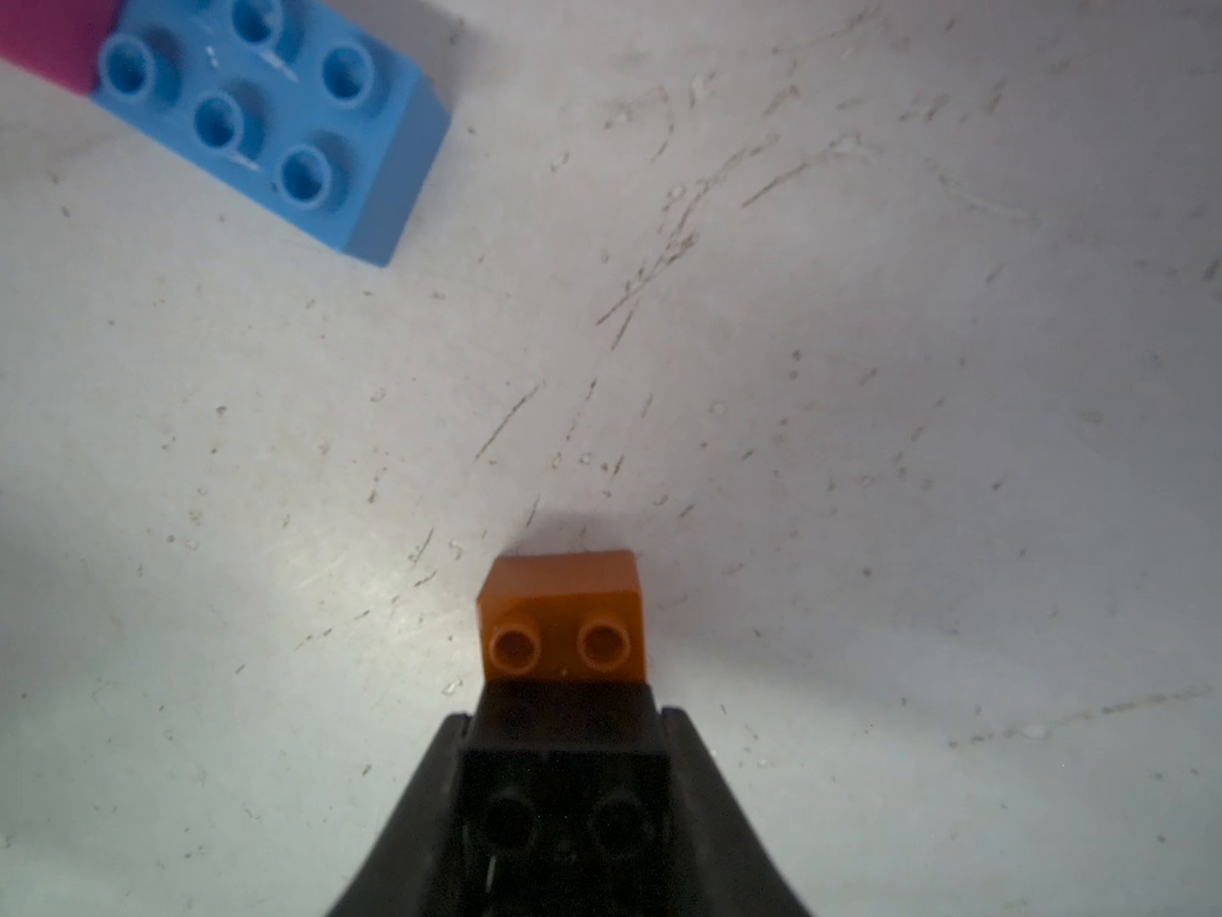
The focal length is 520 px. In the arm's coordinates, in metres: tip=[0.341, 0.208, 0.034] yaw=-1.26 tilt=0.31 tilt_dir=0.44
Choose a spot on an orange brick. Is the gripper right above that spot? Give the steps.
Orange brick: at (557, 603)
Where the gripper would land: (564, 742)
Error right in the picture ≈ -0.002 m
Error up in the picture ≈ 0.024 m
Picture right, in the arm's axes = (cos(yaw), sin(yaw)) = (cos(-1.26), sin(-1.26)) = (0.306, -0.952)
Picture up, in the arm's axes = (-sin(yaw), cos(yaw)) = (0.952, 0.306)
Move = error right · picture right + error up · picture up = -0.002 · (0.306, -0.952) + 0.024 · (0.952, 0.306) = (0.022, 0.009) m
New position = tip + move = (0.341, 0.208) + (0.022, 0.009) = (0.363, 0.217) m
Distance to move = √(0.022² + 0.009²) = 0.024 m
Lined up (within 0.02 m)? 0.024 ≥ 0.02, so no
